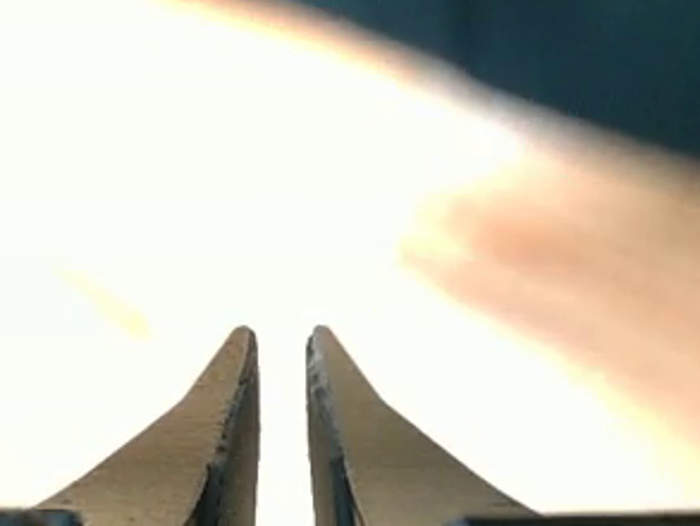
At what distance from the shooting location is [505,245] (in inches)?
5.71

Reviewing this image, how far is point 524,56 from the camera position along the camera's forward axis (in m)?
0.130

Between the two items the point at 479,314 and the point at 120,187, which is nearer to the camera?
the point at 479,314

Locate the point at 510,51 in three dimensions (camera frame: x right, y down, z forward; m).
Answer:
(0.022, -0.030, 0.131)

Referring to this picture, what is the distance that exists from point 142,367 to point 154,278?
2.8cm

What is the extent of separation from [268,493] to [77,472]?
0.264 ft

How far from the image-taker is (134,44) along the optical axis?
0.177m

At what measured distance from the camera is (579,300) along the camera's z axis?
14.1 cm

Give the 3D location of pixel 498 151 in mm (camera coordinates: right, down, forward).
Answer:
(22, -17, 139)

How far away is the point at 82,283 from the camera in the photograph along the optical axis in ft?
0.727

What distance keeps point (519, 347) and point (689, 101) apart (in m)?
0.050

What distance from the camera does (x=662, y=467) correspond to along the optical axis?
0.144 meters

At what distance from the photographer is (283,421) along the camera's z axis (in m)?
0.196

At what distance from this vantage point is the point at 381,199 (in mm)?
156

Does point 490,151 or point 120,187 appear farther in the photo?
point 120,187

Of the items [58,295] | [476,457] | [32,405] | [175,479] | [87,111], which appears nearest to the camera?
[175,479]

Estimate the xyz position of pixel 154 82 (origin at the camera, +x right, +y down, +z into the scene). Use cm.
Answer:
(-3.8, -3.5, 17.8)

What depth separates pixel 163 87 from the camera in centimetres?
17.7

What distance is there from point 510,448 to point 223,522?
0.291 feet

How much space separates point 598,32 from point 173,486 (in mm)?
79

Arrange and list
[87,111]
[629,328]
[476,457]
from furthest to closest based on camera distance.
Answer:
[87,111] → [476,457] → [629,328]

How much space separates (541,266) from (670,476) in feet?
0.122
